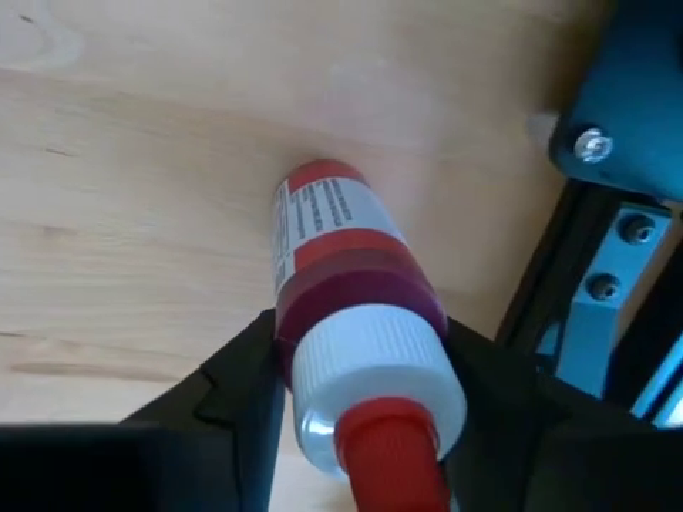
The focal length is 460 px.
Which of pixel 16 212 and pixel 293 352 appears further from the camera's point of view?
pixel 16 212

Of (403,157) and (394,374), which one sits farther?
(403,157)

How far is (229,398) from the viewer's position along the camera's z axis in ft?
0.21

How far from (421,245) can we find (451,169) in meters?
0.03

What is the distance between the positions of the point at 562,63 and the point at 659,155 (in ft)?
0.13

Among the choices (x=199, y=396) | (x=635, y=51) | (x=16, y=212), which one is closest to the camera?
(x=199, y=396)

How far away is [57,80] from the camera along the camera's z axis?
12.7 cm

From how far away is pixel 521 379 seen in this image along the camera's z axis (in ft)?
0.24

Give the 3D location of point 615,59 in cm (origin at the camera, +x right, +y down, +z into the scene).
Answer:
(6.8, -4.9, 11.8)

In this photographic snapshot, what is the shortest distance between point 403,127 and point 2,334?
162mm

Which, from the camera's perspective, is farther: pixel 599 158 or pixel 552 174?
pixel 552 174

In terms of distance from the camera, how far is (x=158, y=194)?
146 mm

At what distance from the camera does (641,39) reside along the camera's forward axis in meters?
0.12

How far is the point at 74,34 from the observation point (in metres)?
0.12

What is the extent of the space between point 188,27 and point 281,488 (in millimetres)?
198

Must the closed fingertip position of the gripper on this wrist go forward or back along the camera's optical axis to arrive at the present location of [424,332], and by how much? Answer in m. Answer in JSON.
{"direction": "back", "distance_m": 0.033}

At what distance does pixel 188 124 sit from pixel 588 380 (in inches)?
5.95

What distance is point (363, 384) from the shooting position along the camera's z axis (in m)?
0.07

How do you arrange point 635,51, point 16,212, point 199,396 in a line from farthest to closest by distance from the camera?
point 16,212 > point 635,51 > point 199,396

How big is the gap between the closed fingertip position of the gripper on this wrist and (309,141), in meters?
0.07

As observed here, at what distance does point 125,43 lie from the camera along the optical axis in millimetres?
125

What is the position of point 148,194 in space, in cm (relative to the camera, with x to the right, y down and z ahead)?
(-6.3, -2.0, 14.6)

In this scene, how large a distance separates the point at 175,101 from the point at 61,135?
37 millimetres

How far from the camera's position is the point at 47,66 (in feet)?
0.41

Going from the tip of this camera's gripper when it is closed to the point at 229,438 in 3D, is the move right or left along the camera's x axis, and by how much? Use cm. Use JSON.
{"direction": "left", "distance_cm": 1.8}

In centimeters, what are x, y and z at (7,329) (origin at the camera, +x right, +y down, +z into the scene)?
(-12.3, 2.7, 16.2)

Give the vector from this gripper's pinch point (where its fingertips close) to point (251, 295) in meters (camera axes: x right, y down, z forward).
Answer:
(-0.037, -0.004, 0.058)
